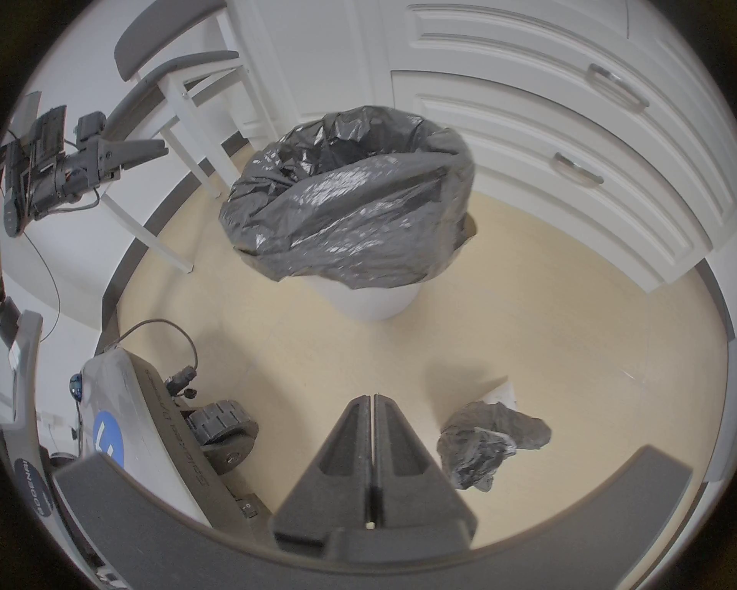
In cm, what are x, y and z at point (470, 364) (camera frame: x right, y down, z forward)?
(16.4, 11.1, 28.9)

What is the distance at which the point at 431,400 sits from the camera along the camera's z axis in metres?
0.278

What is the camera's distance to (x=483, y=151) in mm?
326

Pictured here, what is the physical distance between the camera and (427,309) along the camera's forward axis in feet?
1.113

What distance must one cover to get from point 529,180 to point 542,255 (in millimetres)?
161

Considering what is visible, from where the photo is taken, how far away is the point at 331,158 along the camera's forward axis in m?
0.214

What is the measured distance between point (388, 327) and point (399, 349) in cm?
4.2

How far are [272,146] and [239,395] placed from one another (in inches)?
16.55

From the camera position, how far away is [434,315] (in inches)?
13.08

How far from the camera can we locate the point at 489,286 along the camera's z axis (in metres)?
0.335

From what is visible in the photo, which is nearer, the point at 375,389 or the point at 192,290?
the point at 375,389

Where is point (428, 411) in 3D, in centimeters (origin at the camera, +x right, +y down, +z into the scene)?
(9.3, 17.7, 27.1)

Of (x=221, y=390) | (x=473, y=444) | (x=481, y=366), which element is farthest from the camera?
(x=221, y=390)

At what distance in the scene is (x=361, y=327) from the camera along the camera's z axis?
0.345 m

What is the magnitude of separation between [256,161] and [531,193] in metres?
0.522

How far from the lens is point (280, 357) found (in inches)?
13.53

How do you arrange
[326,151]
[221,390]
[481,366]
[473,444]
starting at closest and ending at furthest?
[473,444]
[326,151]
[481,366]
[221,390]

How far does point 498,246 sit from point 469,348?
0.739 feet

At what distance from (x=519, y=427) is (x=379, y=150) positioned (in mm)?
334

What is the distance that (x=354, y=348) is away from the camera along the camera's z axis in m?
0.331

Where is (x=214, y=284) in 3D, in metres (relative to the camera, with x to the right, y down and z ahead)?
(-0.410, -0.031, 0.450)

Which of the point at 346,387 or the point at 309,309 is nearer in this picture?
the point at 346,387

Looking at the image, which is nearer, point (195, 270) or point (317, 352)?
point (317, 352)
